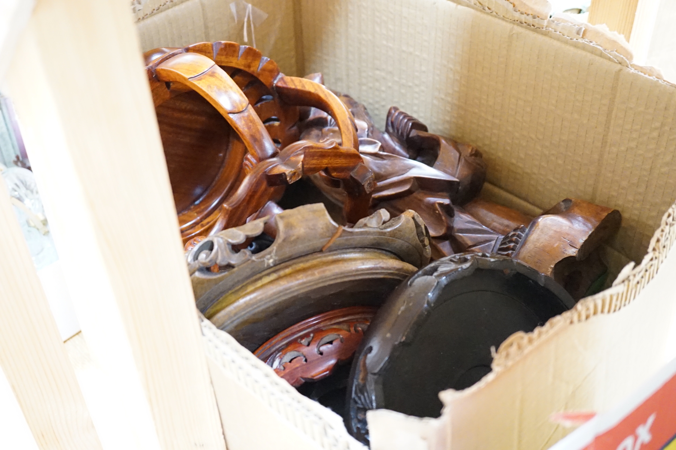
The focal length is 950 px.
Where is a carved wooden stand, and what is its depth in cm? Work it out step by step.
Location: (245, 137)
Edges: (149, 80), (368, 200)
Span in the image = √((368 - 149)² + (200 - 80)²) = 250 px
Real span ≈ 23.3 cm
Depth = focal length · real span / span in the image = 950 · 23.3 / 250 = 88.5 cm
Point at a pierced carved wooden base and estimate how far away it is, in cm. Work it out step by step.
Location: (317, 344)
Edges: (270, 366), (376, 309)
Span in the image = √((376 - 270)² + (366 - 309)²) = 120 px
Real span ≈ 9.0 cm
Depth = focal length · real span / span in the image = 950 · 9.0 / 120 = 71.2 cm
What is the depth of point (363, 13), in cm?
105.5
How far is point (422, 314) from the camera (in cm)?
65.5
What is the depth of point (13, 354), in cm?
62.9
